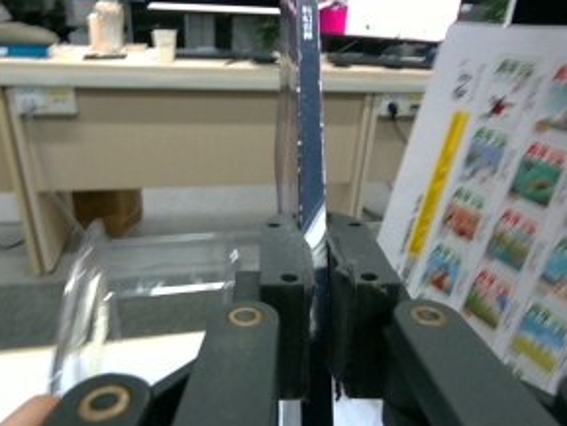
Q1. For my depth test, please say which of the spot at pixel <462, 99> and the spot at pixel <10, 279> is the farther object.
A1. The spot at pixel <10, 279>

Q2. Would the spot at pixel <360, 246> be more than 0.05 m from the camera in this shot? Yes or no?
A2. Yes

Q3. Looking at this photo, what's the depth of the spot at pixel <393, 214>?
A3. 0.29 m

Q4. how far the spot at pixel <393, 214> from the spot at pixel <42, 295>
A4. 1.46 m

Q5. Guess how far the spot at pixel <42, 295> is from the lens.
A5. 1.41 m

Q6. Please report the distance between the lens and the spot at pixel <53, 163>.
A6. 1.38 m

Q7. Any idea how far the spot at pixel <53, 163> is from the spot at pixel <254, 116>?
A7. 0.68 m

